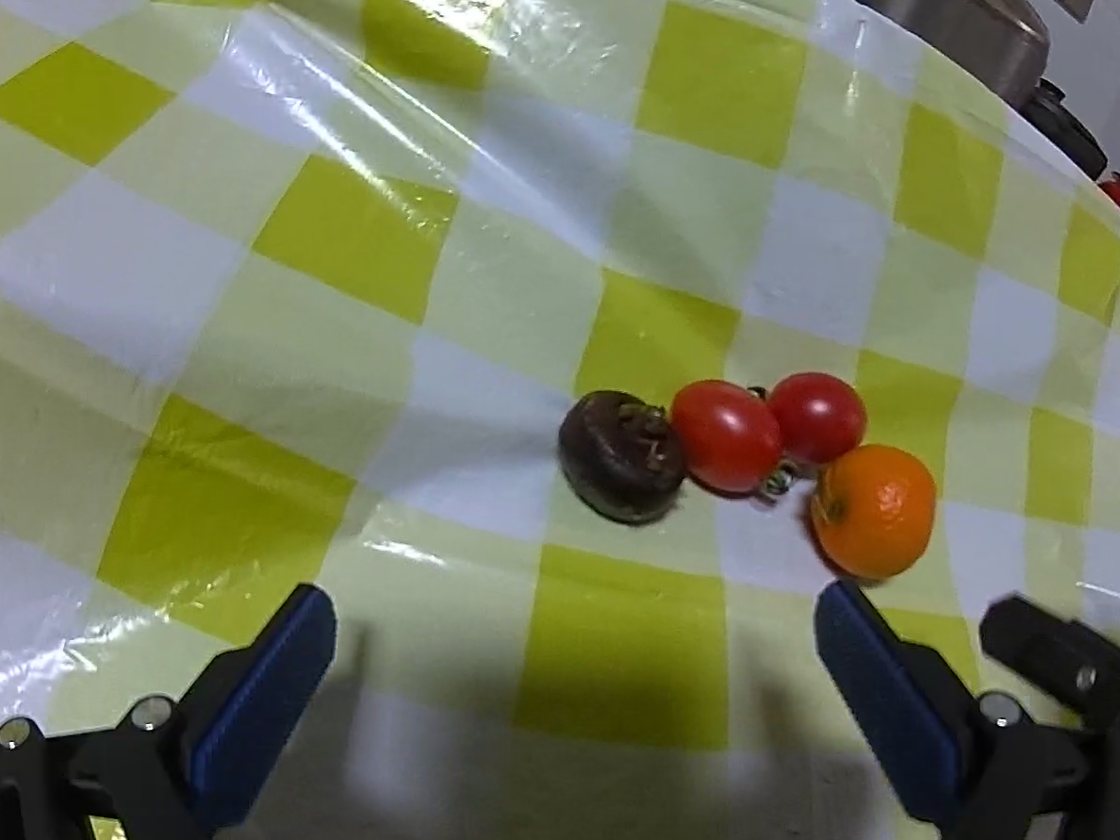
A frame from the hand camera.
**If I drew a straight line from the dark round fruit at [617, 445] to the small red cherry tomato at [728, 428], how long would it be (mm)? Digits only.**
39

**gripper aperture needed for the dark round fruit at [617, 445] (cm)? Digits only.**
4.0

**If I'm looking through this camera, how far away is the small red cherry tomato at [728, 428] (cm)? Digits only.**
18.2

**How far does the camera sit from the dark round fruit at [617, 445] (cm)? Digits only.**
16.9

